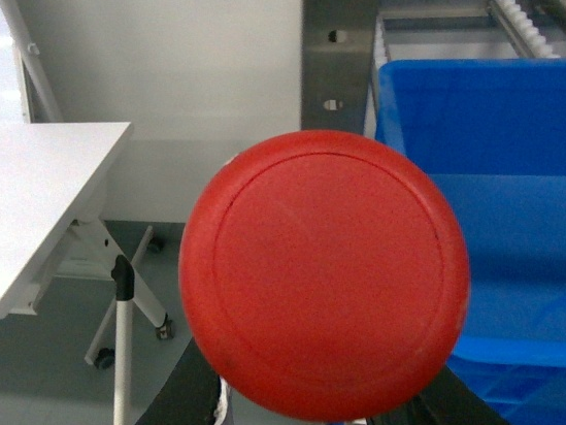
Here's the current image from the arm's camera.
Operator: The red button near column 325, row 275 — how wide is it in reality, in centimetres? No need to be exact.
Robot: roughly 4 centimetres
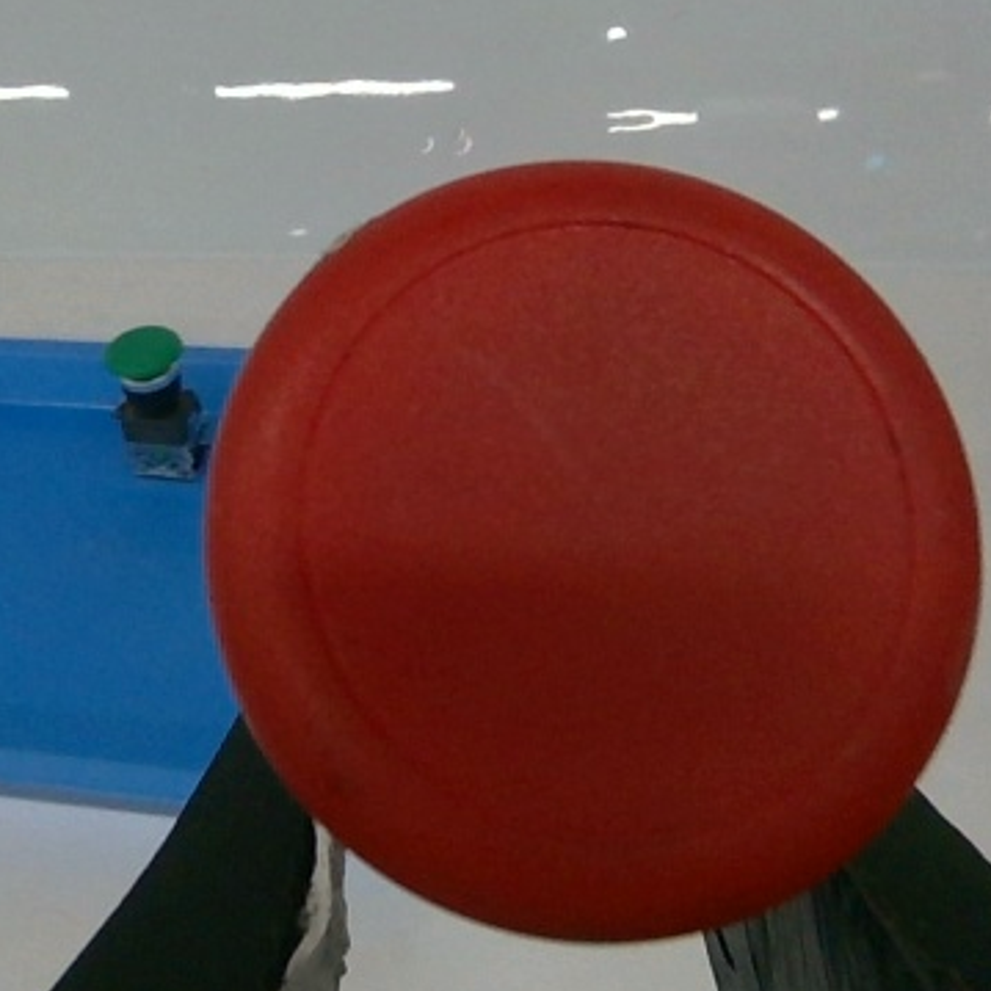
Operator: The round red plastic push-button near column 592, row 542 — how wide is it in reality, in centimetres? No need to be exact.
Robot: roughly 4 centimetres
